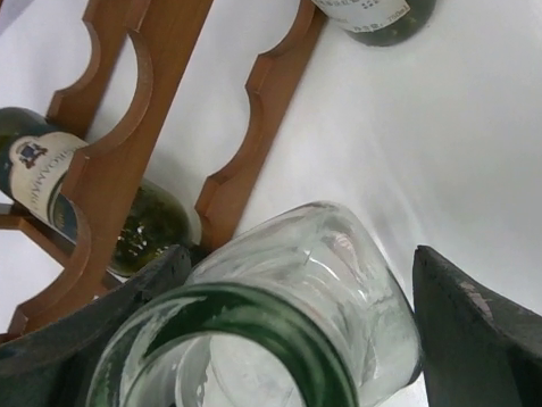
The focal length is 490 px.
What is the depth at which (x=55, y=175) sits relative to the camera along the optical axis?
0.39 metres

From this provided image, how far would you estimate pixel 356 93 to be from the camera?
0.35 meters

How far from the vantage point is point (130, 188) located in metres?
0.29

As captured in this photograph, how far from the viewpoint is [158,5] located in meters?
0.26

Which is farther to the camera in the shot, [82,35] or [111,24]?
[82,35]

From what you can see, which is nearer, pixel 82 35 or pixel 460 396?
pixel 460 396

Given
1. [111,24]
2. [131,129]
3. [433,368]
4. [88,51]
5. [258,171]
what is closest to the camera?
[433,368]

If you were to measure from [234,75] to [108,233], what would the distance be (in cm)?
18.4

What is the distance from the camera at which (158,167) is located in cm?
44.7

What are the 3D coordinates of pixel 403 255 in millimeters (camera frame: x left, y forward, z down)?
(-89, 321, 34)

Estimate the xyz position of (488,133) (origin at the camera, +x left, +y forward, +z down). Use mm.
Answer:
(-137, 299, -44)

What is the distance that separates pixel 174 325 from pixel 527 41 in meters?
0.29

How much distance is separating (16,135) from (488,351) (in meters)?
0.43

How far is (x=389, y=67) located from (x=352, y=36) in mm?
34

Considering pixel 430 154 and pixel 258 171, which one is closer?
pixel 430 154

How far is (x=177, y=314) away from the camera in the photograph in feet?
0.30

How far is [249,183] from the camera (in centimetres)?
38.1

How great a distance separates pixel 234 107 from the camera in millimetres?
409

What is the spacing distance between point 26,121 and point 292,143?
23.6 cm

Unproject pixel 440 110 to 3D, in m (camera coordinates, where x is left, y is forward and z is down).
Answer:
(-0.112, 0.316, -0.061)

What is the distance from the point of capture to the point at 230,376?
10.1 centimetres

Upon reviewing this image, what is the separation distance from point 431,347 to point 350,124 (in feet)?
0.82

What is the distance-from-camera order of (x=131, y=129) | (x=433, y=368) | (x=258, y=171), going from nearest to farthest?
(x=433, y=368), (x=131, y=129), (x=258, y=171)
